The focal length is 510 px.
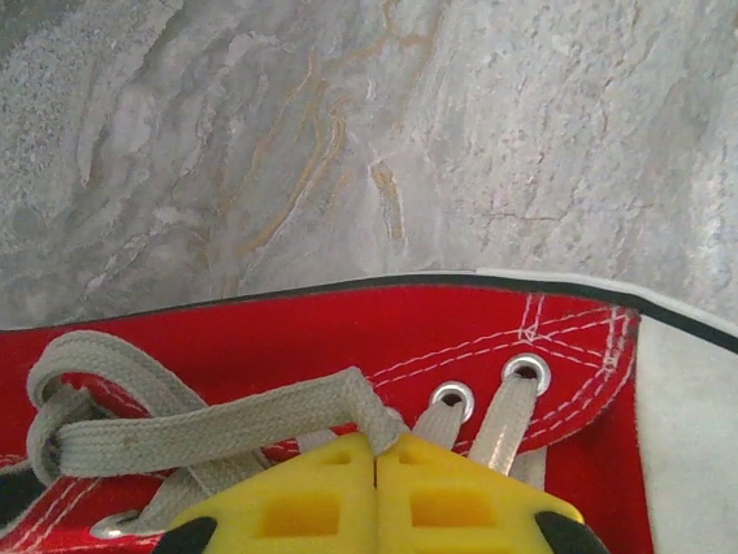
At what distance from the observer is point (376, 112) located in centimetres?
15.8

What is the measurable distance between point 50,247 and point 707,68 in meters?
0.211

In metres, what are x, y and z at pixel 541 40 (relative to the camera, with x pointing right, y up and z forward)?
(0.052, 0.072, 0.154)

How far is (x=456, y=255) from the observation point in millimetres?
147

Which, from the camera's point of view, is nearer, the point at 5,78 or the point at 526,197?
the point at 526,197

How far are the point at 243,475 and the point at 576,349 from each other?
0.230 feet

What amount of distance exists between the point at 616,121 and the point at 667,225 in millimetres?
33

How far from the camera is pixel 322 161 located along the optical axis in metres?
0.158

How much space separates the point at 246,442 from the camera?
0.306ft

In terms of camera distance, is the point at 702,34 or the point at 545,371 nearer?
the point at 545,371

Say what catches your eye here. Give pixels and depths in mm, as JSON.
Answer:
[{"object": "marble table", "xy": [333, 113], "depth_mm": 160}]

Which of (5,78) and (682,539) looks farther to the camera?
(5,78)

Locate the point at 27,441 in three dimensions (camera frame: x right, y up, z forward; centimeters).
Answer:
(-6.5, -3.1, 9.6)

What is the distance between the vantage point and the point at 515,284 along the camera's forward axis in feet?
0.389

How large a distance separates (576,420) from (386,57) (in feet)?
0.394

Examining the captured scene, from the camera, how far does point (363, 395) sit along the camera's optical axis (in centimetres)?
8.9

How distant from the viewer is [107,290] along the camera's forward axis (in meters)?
0.162

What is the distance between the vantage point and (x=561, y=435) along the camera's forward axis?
0.098m
